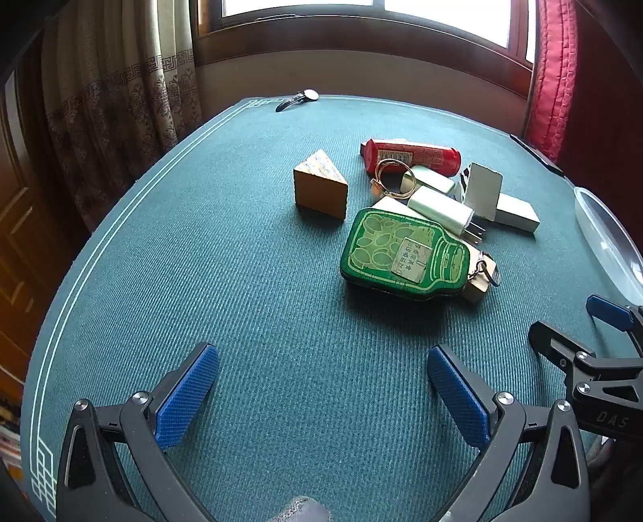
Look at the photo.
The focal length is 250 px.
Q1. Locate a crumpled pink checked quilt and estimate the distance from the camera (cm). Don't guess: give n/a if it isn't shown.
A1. n/a

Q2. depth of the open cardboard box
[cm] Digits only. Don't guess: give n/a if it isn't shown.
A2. n/a

Q3. Please compute the straight-line distance between the spot at pixel column 473, row 98 and the white charger plug at column 442, row 209. [cm] Digits only. Don't guess: give n/a if it isn't shown.
A3. 69.2

Q4. Is the spot at pixel column 215, row 202 located more distant from the camera compared to the green table cloth at column 241, row 301? Don't guess: give n/a if it isn't shown.
A4. yes

